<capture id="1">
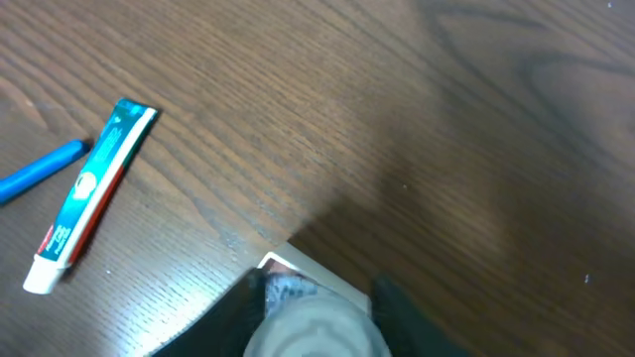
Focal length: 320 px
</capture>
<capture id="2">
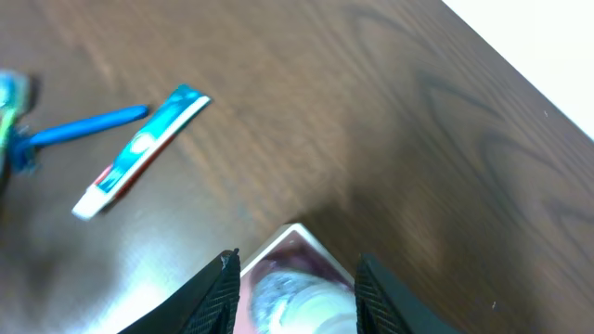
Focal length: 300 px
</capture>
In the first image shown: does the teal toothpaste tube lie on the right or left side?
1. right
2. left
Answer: 2.
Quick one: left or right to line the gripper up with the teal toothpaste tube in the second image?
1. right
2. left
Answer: 2.
